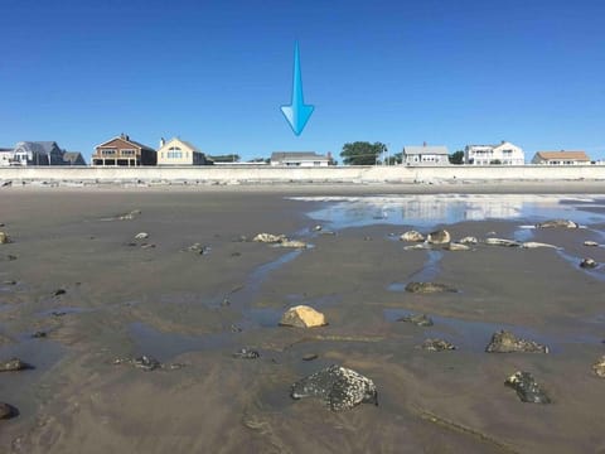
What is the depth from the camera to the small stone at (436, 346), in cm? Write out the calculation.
Edges: (421, 346), (456, 346)
Actual span parallel to the image plane ≈ 36.8 cm
Span in pixels = 456 - 421 = 35 px
Focal length ≈ 490 px
Depth = focal length * actual span / span in pixels = 490 * 36.8 / 35 = 515.2 cm
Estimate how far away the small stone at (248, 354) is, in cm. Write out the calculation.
Edges: (234, 353), (260, 355)
Actual span parallel to the image plane ≈ 26.5 cm
Span in pixels = sqrt((260 - 234)^2 + (355 - 353)^2) = 26 px
Depth = focal length * actual span / span in pixels = 490 * 26.5 / 26 = 499.4 cm
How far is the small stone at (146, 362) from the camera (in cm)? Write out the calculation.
Edges: (132, 358), (161, 368)
Actual span parallel to the image plane ≈ 28.8 cm
Span in pixels = sqrt((161 - 132)^2 + (368 - 358)^2) = 31 px
Depth = focal length * actual span / span in pixels = 490 * 28.8 / 31 = 455.2 cm
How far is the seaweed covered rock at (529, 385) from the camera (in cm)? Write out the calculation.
Edges: (513, 373), (545, 403)
Actual span parallel to the image plane ≈ 36.8 cm
Span in pixels = sqrt((545 - 513)^2 + (403 - 373)^2) = 44 px
Depth = focal length * actual span / span in pixels = 490 * 36.8 / 44 = 409.8 cm
